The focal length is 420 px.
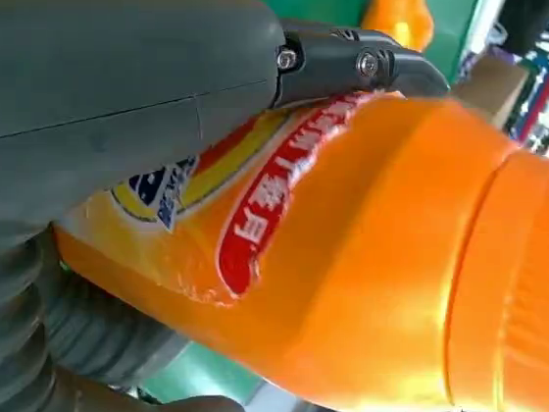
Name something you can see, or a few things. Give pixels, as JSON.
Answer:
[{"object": "glossy label", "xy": [269, 191]}]

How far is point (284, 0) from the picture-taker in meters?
0.38

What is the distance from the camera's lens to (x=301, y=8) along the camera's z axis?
398 millimetres

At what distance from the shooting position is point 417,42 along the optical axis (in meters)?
0.45

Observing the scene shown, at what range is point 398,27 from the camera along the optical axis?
0.43 meters
